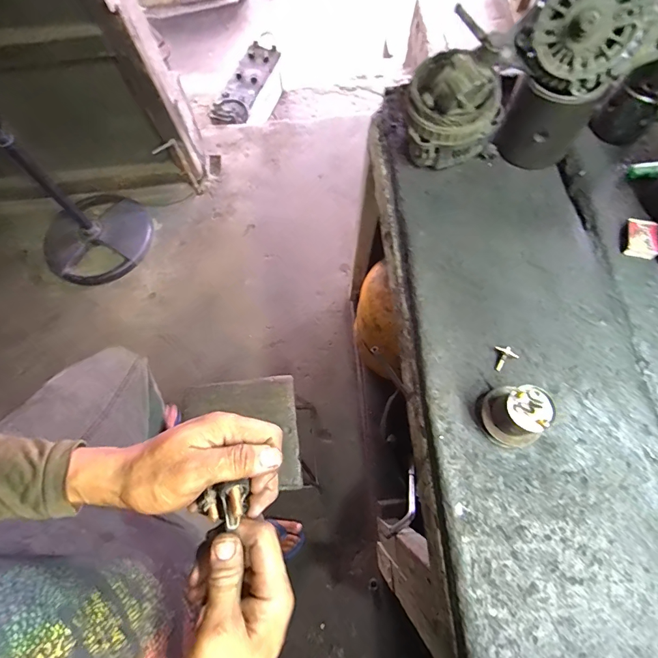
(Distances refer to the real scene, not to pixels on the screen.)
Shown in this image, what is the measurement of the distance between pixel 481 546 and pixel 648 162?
632 millimetres

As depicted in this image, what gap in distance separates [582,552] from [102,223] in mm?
1795

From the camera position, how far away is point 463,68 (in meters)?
0.510

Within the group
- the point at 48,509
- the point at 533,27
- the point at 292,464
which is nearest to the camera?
the point at 48,509

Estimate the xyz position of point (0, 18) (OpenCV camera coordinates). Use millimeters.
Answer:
(-892, -844, 1064)

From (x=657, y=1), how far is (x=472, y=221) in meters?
0.304

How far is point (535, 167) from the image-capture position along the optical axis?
2.102ft

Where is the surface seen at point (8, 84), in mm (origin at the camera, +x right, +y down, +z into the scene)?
(-1023, -781, 1250)

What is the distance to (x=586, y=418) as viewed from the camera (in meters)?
0.503

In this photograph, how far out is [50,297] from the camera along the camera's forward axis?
5.073ft

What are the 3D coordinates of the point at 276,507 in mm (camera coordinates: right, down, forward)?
(-168, 574, 1257)

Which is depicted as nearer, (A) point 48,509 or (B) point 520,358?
(A) point 48,509

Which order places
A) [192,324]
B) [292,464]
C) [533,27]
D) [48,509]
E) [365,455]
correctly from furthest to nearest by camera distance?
1. [192,324]
2. [365,455]
3. [292,464]
4. [533,27]
5. [48,509]

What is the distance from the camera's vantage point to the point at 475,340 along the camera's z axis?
1.790ft

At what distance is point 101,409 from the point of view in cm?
61.0

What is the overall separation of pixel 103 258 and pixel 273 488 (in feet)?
5.165

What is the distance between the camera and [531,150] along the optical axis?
0.621 m

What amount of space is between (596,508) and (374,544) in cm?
86.9

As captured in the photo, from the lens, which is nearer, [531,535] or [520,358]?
[531,535]

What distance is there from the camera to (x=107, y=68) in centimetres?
121.9

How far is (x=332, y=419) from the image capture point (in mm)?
1346

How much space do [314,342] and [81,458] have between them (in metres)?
1.171
